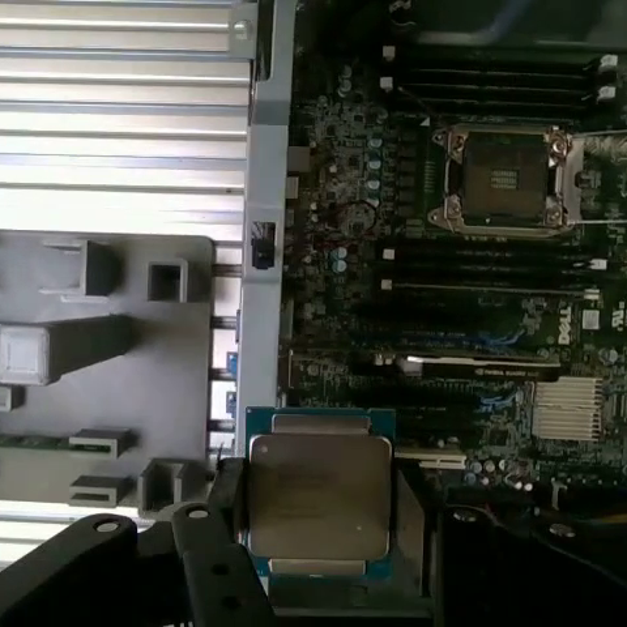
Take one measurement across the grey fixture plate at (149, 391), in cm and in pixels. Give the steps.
Physical span ~ 20.5 cm
Edges: (56, 500), (63, 234)
Apparent span = sqrt((63 - 56)**2 + (500 - 234)**2) = 266 px
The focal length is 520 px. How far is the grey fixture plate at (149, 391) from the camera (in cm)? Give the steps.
Depth = focal length * physical span / apparent span = 520 * 20.5 / 266 = 40.1 cm
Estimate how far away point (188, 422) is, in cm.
39.1
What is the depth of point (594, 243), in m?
0.361
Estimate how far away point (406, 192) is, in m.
0.356
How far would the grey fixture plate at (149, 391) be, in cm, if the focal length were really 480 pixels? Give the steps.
Depth = focal length * physical span / apparent span = 480 * 20.5 / 266 = 37.0 cm
